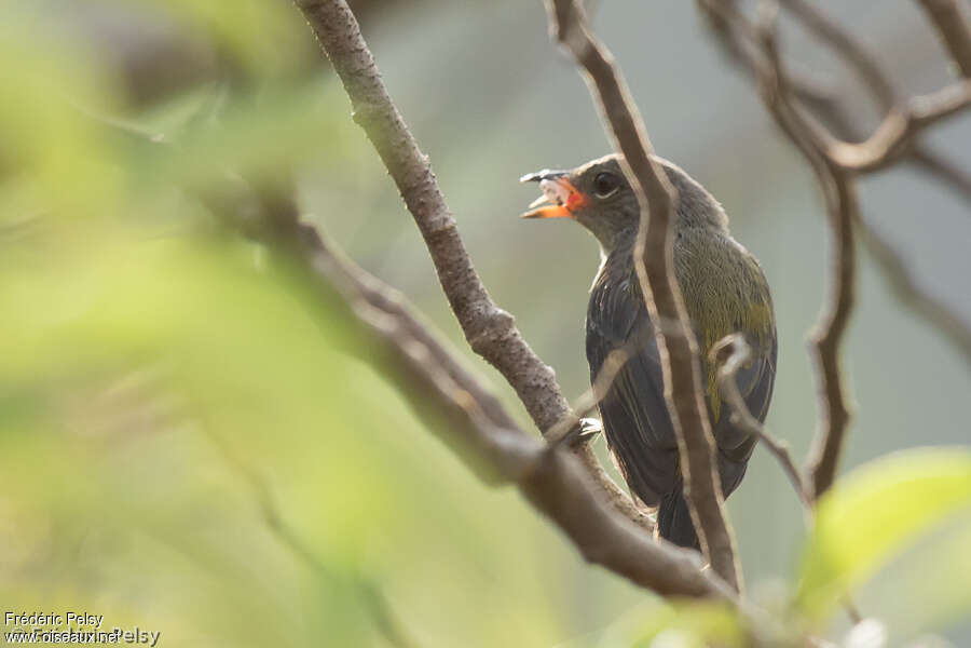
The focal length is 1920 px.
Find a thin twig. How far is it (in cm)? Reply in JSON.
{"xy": [589, 396], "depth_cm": 40.4}
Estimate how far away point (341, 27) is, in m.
0.488
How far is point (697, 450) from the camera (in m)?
0.474
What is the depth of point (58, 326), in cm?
32.6
